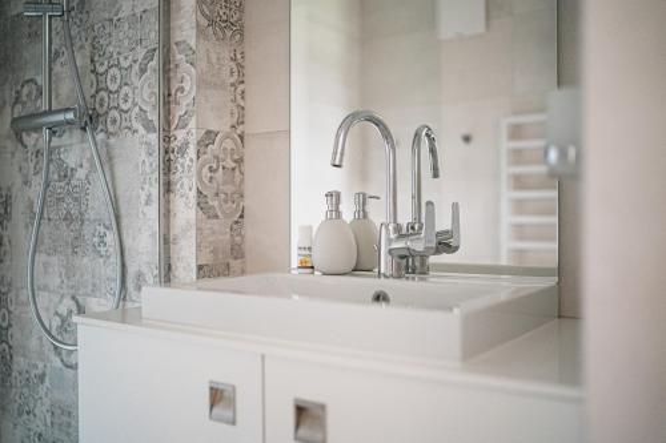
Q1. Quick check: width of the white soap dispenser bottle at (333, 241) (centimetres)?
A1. Just about 8.3 cm.

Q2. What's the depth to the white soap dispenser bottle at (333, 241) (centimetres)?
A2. 185.4 cm, roughly.

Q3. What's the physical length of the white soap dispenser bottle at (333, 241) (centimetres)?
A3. Around 16.8 cm, longest side.

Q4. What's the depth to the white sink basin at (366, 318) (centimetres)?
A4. Looks like 140.8 cm.

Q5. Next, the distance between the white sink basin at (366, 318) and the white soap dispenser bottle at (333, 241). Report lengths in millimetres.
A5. About 461 mm apart.

